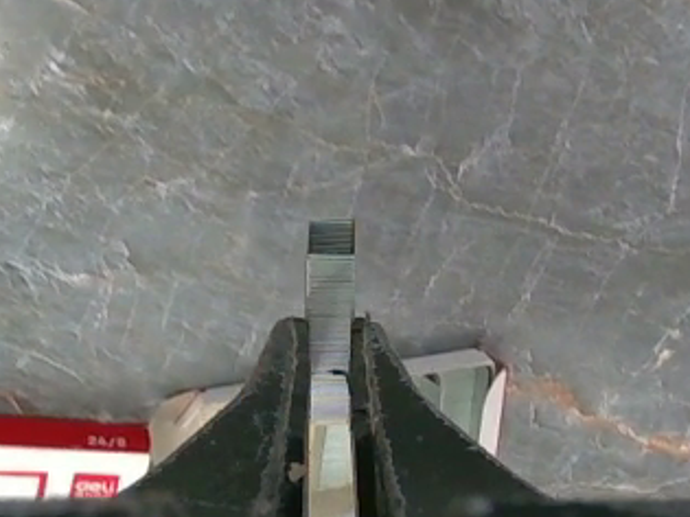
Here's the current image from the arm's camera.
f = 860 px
[INFO] the spot at pixel (688, 198) depth: 19.9 centimeters.
[INFO] camera depth of the spot at pixel (579, 115): 18.0 centimeters.
[INFO] the spot at pixel (154, 3) depth value: 14.8 centimeters.
[INFO] camera depth of the spot at pixel (656, 110): 18.4 centimeters.
[INFO] the spot at pixel (132, 198) camera depth: 16.6 centimeters.
[INFO] excess range of the spot at pixel (570, 472) relative to the spot at pixel (299, 299): 5.2 centimeters.
[INFO] distance from the spot at pixel (154, 3) to the spot at pixel (132, 198): 3.8 centimeters.
